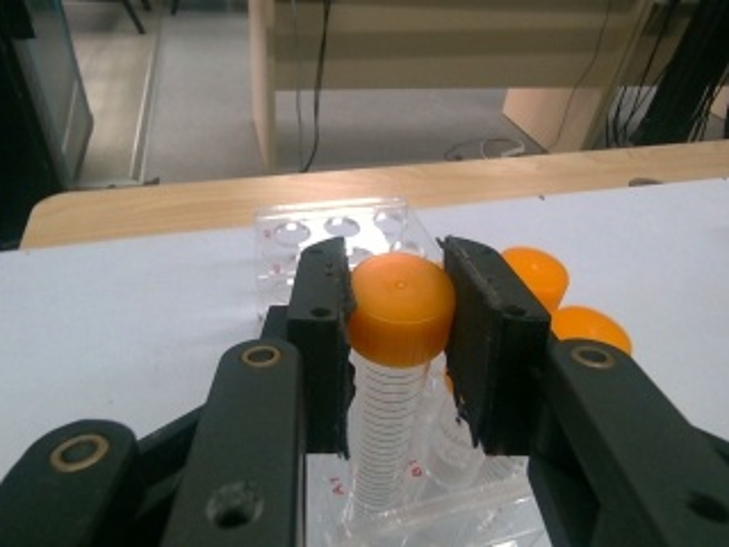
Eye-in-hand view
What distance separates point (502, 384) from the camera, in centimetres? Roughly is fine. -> 8
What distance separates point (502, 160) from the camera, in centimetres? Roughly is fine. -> 50
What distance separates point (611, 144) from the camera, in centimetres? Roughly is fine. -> 177
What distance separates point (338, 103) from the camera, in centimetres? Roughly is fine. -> 222
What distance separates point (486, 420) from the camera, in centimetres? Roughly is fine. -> 8
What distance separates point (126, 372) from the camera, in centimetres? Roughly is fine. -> 24
